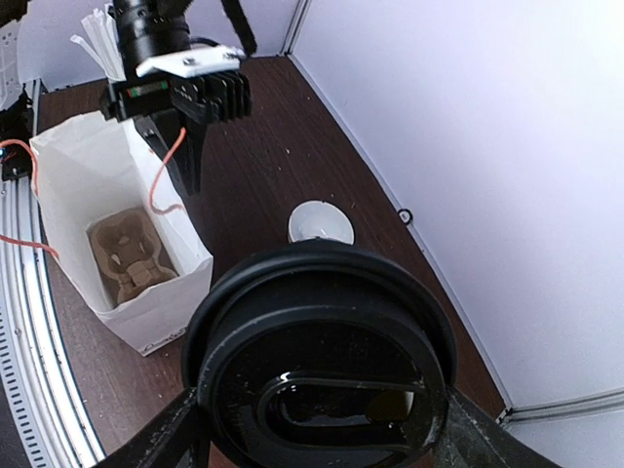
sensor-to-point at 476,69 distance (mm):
503
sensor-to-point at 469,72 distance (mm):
517
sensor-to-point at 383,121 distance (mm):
732
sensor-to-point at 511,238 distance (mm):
548
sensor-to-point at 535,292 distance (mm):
524
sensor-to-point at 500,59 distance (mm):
458
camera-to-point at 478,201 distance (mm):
591
